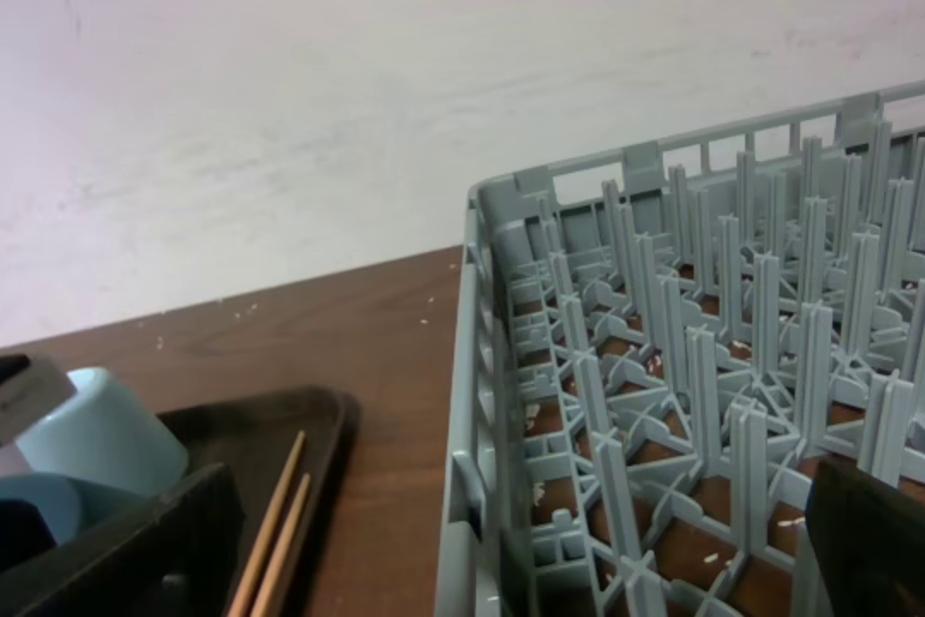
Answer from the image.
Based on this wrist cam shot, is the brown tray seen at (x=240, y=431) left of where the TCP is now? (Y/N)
Y
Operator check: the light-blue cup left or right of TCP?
Left
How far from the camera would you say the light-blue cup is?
330 mm
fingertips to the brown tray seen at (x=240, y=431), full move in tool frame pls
211 mm to the left / 180 mm down / 257 mm forward
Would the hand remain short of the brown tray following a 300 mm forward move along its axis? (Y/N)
N
